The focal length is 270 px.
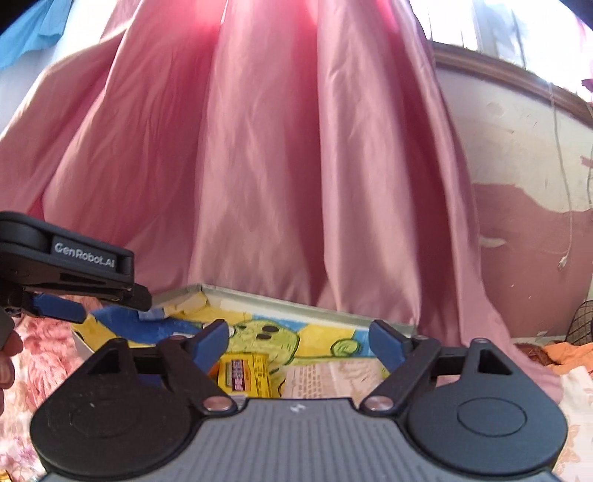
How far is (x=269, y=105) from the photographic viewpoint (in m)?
0.350

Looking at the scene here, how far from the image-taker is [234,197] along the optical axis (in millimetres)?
393

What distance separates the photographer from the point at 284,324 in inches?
15.10

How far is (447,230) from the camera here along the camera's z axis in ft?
1.078

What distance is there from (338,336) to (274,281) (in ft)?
0.479

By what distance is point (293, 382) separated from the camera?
212 millimetres

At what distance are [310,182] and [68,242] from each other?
33.8 cm

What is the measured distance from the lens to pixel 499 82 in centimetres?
36.4

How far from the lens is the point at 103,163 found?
1.113ft

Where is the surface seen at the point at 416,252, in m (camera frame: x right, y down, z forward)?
(0.150, -0.007, 0.327)

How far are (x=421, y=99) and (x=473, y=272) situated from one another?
0.241 meters

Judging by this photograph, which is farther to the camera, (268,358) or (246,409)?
(268,358)

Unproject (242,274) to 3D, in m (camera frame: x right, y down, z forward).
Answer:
(-0.091, 0.027, 0.443)

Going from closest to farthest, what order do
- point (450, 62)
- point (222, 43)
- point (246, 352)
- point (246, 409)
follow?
point (246, 409) → point (246, 352) → point (222, 43) → point (450, 62)

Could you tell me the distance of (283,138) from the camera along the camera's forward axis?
14.47 inches

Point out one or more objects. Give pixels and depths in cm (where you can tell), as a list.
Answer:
- peeling wall (537, 185)
- pale printed paper (326, 375): 22.6 cm
- yellow snack bar (244, 375): 24.1 cm
- pink curtain (278, 167): 37.6 cm

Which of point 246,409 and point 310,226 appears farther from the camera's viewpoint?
point 310,226

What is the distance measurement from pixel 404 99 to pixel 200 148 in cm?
31.9
